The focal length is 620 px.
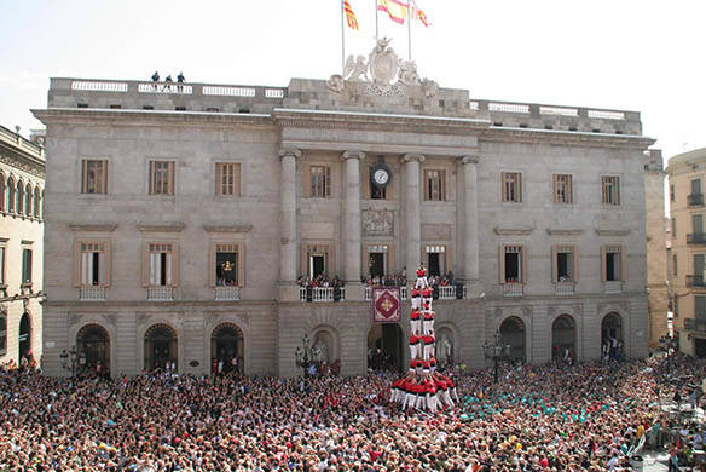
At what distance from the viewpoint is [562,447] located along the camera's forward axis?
19847mm

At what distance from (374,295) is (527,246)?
12204mm

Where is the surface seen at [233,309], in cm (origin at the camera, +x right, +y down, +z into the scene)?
(-718, 441, 3776)

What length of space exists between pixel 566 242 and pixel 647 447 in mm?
20418

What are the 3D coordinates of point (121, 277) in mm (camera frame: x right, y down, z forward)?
(-13631, 2454, 36924)

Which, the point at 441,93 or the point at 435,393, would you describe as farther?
the point at 441,93

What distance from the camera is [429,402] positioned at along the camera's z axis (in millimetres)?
27889

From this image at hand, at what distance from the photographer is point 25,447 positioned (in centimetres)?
1964

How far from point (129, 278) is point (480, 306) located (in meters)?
21.5

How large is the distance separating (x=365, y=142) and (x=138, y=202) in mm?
14151

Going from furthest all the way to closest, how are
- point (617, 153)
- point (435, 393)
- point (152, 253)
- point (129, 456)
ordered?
point (617, 153)
point (152, 253)
point (435, 393)
point (129, 456)

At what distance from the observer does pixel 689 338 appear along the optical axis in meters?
46.6

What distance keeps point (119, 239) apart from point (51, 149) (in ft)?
21.1

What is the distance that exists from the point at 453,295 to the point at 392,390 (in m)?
10.8

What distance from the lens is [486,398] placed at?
29.1 m

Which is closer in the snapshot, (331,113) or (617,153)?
(331,113)

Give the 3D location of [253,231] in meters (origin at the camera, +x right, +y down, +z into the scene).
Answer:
(-6.14, -0.26, 38.48)

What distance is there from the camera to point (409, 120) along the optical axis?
38708mm

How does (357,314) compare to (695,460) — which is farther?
(357,314)

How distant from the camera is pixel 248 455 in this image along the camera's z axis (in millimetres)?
18413

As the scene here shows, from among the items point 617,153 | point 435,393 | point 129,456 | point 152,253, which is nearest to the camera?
point 129,456

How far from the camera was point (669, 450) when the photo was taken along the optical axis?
2351 centimetres

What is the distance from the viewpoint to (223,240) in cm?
3816
